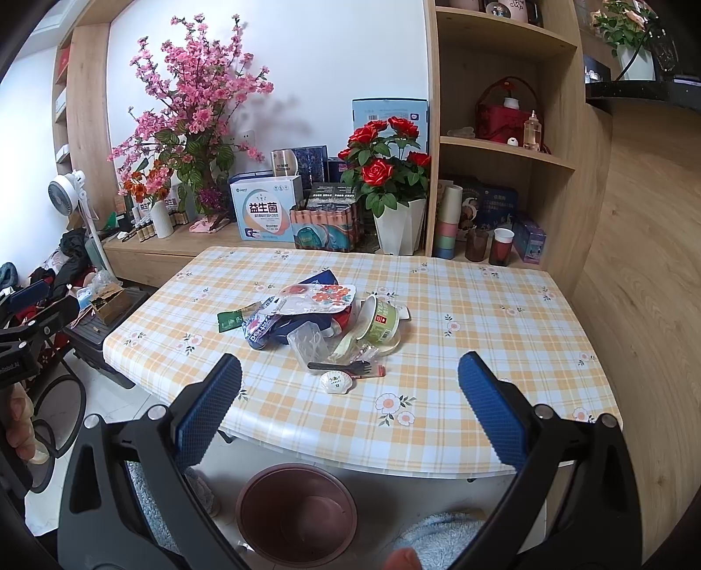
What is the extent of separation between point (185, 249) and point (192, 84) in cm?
72.8

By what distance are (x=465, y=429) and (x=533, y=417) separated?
35.7cm

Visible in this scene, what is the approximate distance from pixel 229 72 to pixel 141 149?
0.53 meters

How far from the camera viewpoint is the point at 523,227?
0.79 m

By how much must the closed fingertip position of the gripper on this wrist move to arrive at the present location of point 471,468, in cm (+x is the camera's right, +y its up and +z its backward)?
(17.3, -23.3, -16.4)

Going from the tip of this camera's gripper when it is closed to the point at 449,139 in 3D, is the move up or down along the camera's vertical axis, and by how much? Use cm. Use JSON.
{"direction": "up", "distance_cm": 39.3}

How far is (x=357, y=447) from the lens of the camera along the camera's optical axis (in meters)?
0.34

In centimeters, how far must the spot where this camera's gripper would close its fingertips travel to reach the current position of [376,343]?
36.6

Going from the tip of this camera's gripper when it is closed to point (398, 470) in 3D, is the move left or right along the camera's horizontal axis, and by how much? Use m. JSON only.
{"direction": "right", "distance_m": 0.067}

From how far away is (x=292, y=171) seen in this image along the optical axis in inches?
37.25

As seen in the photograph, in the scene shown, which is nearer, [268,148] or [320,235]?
[320,235]

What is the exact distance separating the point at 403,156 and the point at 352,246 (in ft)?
1.11

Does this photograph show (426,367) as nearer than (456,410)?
No

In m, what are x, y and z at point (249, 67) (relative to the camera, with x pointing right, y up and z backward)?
(-0.459, 0.966, -0.874)

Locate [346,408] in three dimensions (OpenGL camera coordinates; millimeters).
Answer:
(-8, -202, -395)

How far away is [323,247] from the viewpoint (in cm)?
86.6

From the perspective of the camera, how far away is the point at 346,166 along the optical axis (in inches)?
37.66

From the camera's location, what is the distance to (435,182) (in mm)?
658

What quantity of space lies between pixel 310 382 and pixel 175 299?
0.49 m

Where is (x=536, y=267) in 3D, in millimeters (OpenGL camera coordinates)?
(636, 46, -771)

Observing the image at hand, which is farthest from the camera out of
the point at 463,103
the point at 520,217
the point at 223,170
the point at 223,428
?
the point at 223,170

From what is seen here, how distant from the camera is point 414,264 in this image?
0.76 metres

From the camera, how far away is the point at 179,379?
1.407ft

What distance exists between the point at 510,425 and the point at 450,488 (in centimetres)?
84.7

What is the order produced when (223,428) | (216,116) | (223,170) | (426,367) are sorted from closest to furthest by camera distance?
(223,428), (426,367), (216,116), (223,170)

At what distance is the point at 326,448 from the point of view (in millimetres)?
342

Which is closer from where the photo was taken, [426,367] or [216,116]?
[426,367]
